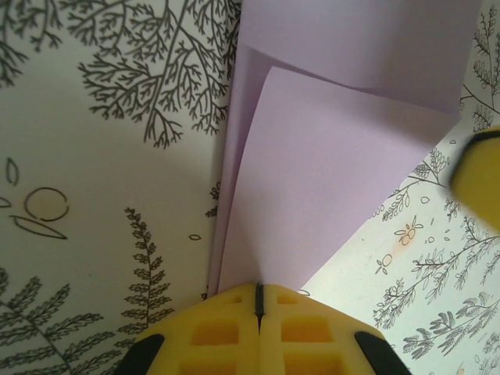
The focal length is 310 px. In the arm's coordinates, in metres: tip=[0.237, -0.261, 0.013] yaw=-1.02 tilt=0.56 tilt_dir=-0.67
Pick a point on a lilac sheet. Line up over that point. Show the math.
Lilac sheet: at (328, 172)
Going straight down, the gripper lands at: (255, 296)
Error right in the image ≈ 0.027 m
Error up in the image ≈ 0.036 m
Image right, in the arm's axes = (cos(yaw), sin(yaw)) = (cos(-1.02), sin(-1.02)) = (0.523, -0.852)
Image up, in the arm's axes = (-sin(yaw), cos(yaw)) = (0.852, 0.523)
Move = error right × image right + error up × image up = 0.027 × (0.523, -0.852) + 0.036 × (0.852, 0.523) = (0.045, -0.004) m
Goal = tip + move = (0.237, -0.261) + (0.045, -0.004) = (0.282, -0.265) m
Length of the move = √(0.045² + (-0.004)²) = 0.045 m
Lined up before the move (within 0.02 m)? 0.045 ≥ 0.02, so no
